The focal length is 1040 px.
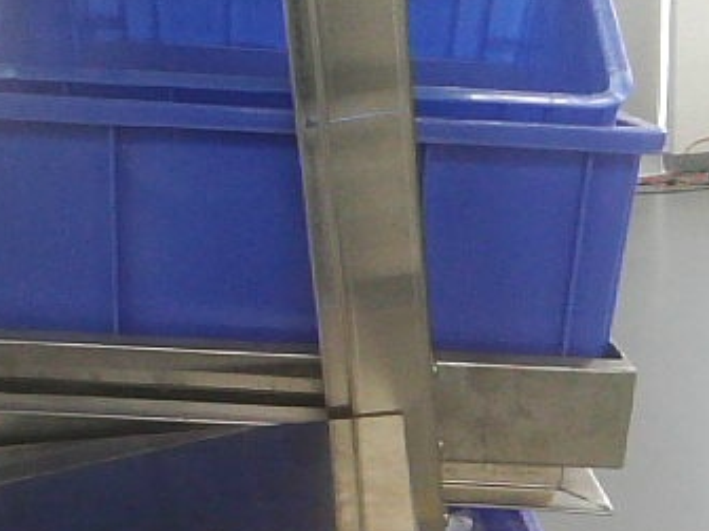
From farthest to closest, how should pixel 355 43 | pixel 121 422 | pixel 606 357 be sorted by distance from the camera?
pixel 606 357, pixel 121 422, pixel 355 43

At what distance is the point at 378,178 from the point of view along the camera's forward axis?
566mm

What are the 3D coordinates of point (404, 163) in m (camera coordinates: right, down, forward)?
(0.027, -0.055, 0.563)

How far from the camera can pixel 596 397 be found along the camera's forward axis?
0.641 m

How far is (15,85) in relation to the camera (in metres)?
0.627

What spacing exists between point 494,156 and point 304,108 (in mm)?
131

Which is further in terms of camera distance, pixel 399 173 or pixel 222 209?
pixel 222 209

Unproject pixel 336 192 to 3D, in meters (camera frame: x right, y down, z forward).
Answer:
(-0.009, -0.040, 0.570)

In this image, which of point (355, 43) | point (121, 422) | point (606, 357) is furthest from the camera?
point (606, 357)

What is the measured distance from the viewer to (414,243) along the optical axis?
0.574 m

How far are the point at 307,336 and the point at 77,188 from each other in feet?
0.551

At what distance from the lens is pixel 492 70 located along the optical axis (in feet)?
3.081

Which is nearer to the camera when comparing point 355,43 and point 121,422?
point 355,43

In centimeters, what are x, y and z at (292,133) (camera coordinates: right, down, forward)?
(-3.6, -7.8, 62.3)

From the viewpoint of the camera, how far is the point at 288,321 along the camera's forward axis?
656 mm

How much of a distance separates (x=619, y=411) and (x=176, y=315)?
28.3cm

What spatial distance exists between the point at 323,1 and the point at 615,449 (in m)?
0.325

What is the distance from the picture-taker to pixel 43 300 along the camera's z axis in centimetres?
65.8

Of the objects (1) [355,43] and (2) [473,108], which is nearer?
(1) [355,43]

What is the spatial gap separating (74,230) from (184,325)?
89mm

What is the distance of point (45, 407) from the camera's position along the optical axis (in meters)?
0.614

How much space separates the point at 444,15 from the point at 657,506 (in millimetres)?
1212

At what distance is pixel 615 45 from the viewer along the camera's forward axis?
68.0 centimetres
